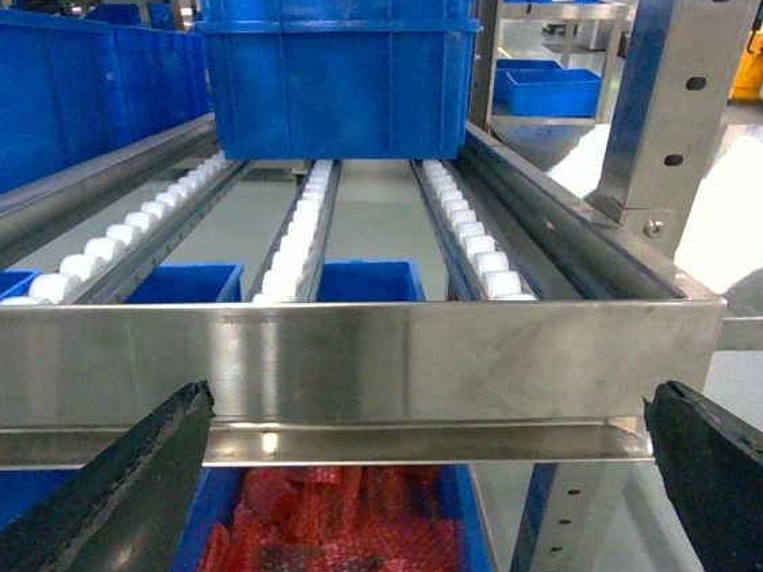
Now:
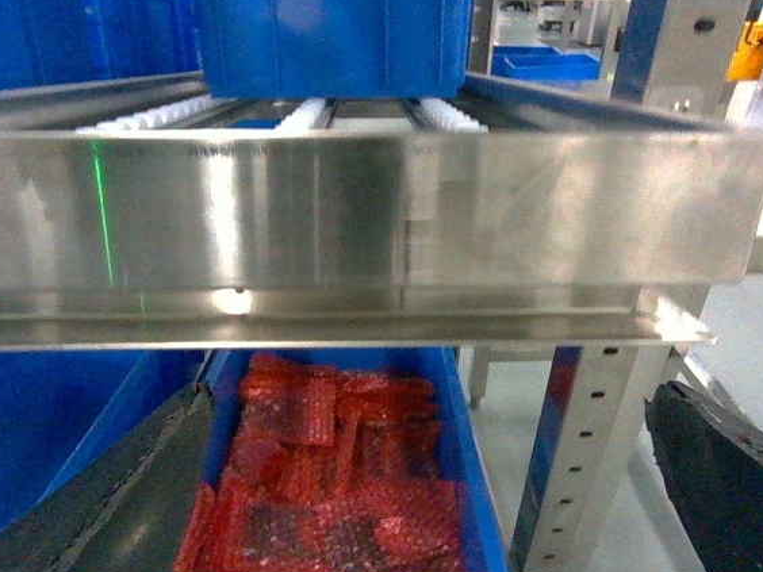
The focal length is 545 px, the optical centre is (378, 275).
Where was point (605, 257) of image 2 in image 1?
[575, 395]
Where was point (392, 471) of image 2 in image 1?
[396, 508]
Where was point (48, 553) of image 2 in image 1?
on the gripper
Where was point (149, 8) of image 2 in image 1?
[163, 64]
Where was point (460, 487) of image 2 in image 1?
[458, 526]
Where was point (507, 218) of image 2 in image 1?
[491, 366]
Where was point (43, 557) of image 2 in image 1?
on the gripper
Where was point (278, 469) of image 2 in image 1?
[287, 508]
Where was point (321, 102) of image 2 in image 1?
[329, 164]
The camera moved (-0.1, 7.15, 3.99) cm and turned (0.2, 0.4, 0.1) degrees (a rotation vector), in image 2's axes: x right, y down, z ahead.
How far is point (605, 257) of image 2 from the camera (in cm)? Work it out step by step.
In image 1: (575, 395)
Lens distortion: small
Corrected for the turn = (575, 395) rotated by (-0.2, -0.4, -0.1) degrees = (571, 396)
Shift in y = 396 − 257 = 139 px
Pixels from centre = 396 − 275 = 121 px
Depth = (focal length × move down − pixels from centre × move ahead) / shift = (545 × 7.15 − 121 × 3.99) / 139 = (3896.75 − 482.79) / 139 = 3413.96 / 139 = 24.6 cm
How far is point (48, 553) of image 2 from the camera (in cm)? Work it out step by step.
In image 1: it moves with the camera, so can't triangulate
Estimated depth ≈ 6.2 cm
